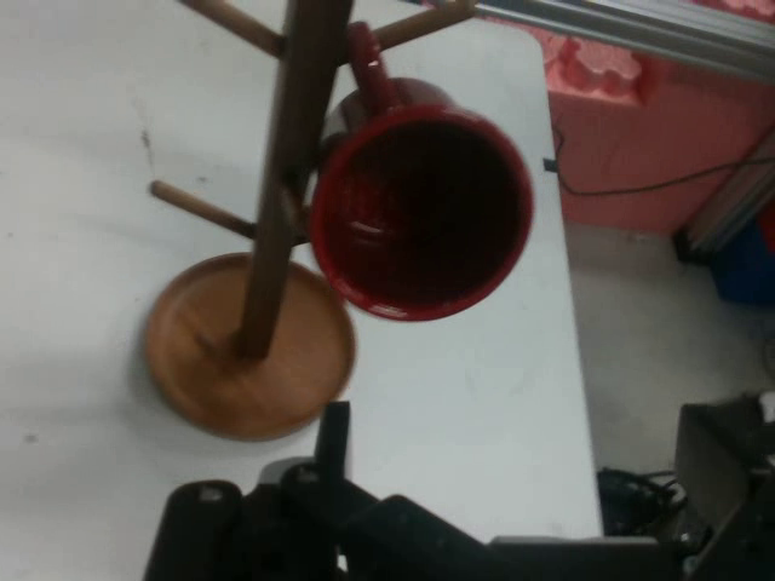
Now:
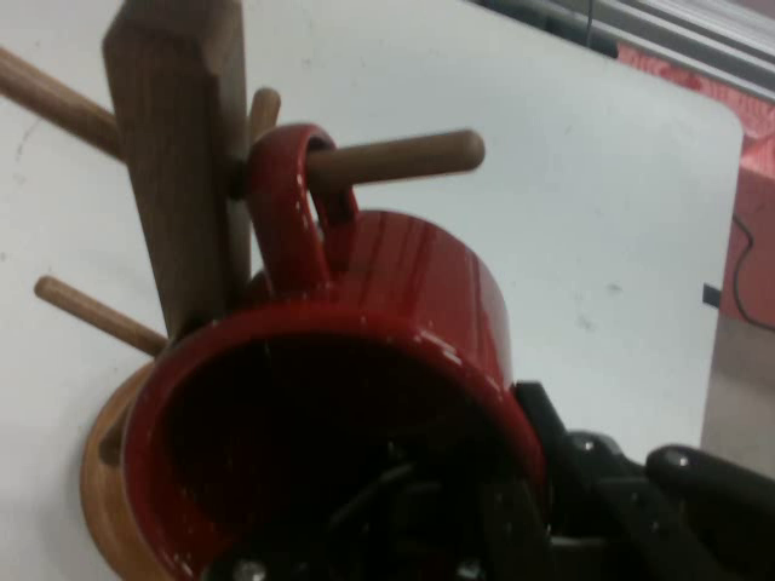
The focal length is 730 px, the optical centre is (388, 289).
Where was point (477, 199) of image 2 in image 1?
hidden
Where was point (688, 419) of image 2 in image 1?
[556, 249]
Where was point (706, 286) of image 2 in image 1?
[544, 159]
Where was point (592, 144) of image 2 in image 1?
[439, 74]
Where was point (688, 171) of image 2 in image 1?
[511, 83]
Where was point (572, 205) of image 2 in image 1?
hidden
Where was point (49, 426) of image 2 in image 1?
[103, 346]
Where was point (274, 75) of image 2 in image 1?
[178, 58]
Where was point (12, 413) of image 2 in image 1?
[70, 343]
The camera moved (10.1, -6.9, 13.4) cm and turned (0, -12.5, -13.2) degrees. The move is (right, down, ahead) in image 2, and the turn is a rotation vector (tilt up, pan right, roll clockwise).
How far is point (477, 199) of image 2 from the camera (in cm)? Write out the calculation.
In image 1: hidden, so can't triangulate
Estimated depth ≈ 55.4 cm
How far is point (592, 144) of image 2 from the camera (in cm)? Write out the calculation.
In image 1: (439, 74)
Lens distortion: small
Corrected for the turn = (439, 74) rotated by (0, 12.5, 13.2) degrees = (654, 101)
Disparity in x = 654 − 592 = 62 px
Pixels from centre = 654 − 388 = 266 px
Depth = (focal length × move right − pixels from centre × move ahead) / disparity = (730 × 10.1 − 266 × 13.4) / 62 = (7373 − 3564.4) / 62 = 3808.6 / 62 = 61.4 cm
